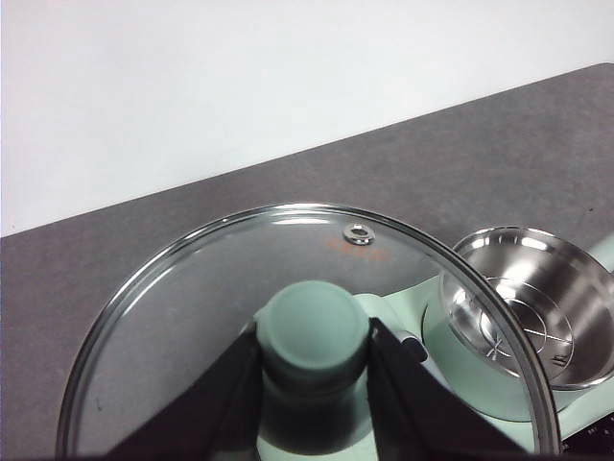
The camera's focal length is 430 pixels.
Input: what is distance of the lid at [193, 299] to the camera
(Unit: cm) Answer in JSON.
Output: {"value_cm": 16.9}
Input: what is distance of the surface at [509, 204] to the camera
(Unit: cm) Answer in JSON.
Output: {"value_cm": 63.4}
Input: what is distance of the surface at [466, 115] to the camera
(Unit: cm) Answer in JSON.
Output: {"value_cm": 76.2}
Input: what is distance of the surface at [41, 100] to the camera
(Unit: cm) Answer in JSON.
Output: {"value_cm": 48.8}
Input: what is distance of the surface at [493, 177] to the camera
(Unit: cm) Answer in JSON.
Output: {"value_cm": 66.8}
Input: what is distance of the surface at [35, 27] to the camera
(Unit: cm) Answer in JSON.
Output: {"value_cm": 43.7}
